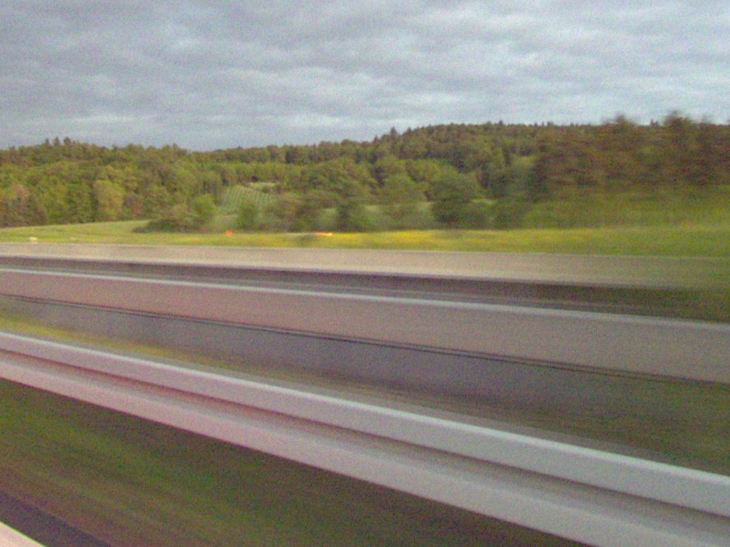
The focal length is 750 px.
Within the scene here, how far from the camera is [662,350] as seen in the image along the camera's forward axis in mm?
9881

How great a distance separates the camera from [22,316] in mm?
10927

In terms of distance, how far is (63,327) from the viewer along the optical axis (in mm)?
12040

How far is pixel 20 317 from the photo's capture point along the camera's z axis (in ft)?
35.6

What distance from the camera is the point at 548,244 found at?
42410 mm

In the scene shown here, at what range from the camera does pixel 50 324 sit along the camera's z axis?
40.6 feet
